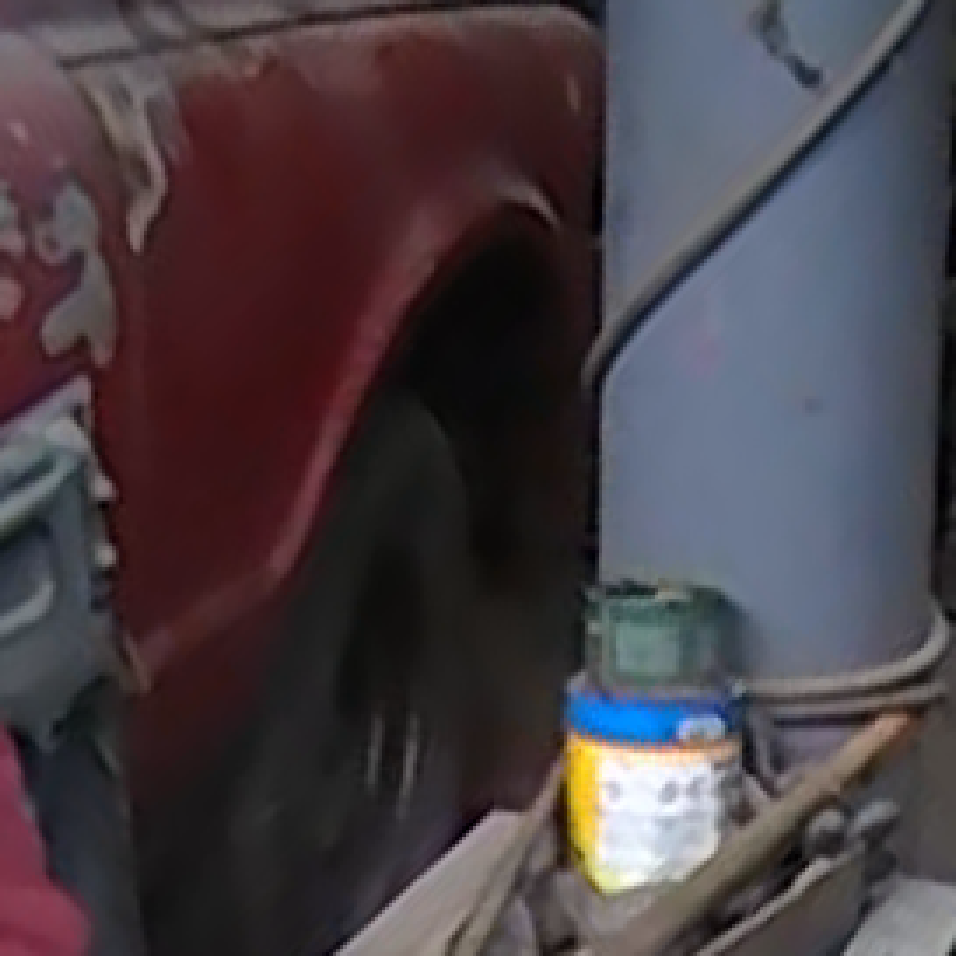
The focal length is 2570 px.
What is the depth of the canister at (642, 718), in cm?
152.9
